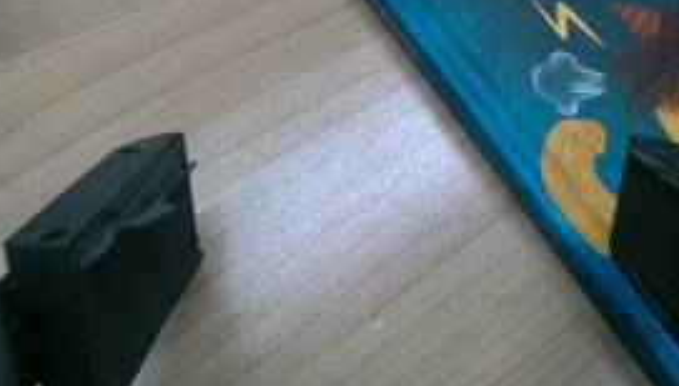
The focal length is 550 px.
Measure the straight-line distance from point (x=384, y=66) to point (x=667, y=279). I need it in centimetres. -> 7.7 centimetres.
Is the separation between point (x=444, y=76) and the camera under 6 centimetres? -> No.
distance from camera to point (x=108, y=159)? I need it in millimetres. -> 83 millimetres.
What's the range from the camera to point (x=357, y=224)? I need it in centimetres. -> 11.5 centimetres.
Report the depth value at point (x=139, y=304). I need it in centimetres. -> 7.5 centimetres.
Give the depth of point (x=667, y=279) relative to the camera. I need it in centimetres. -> 8.0 centimetres.
